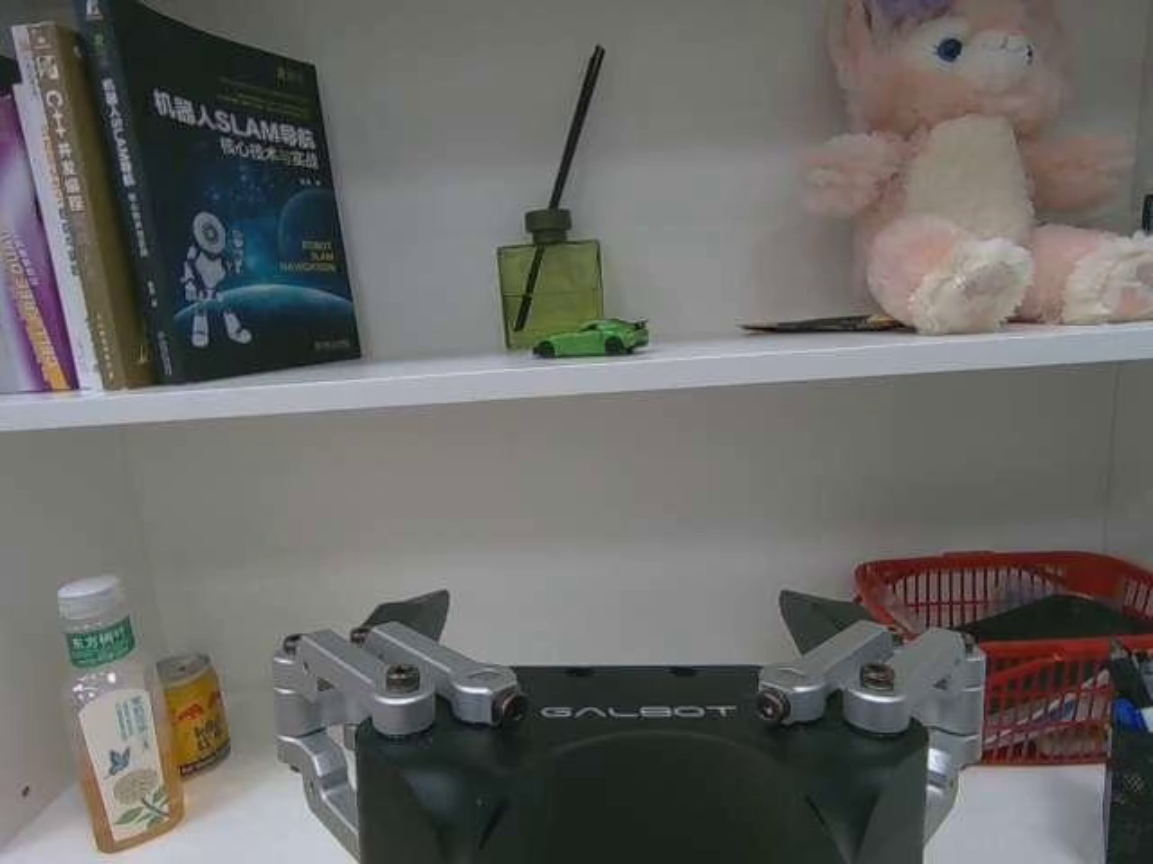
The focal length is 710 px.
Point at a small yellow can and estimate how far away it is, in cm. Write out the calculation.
Position in the image: (195, 713)
Endpoints: (185, 653), (205, 766)
Size in pixels = √((205 − 185)² + (766 − 653)²) = 115 px
Actual size ≈ 10.0 cm
Distance from the camera = focal length × actual size ÷ size in pixels = 710 × 10.0 ÷ 115 = 61.7 cm
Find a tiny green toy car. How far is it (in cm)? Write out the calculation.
Position in the image: (591, 339)
Endpoints: (537, 341), (647, 336)
Size in pixels = √((647 − 537)² + (341 − 336)²) = 110 px
Actual size ≈ 7.5 cm
Distance from the camera = focal length × actual size ÷ size in pixels = 710 × 7.5 ÷ 110 = 48.4 cm
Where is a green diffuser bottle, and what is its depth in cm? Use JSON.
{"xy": [550, 287], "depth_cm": 61.7}
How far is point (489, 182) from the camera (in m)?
0.64
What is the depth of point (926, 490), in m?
0.68
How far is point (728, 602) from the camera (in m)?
0.71
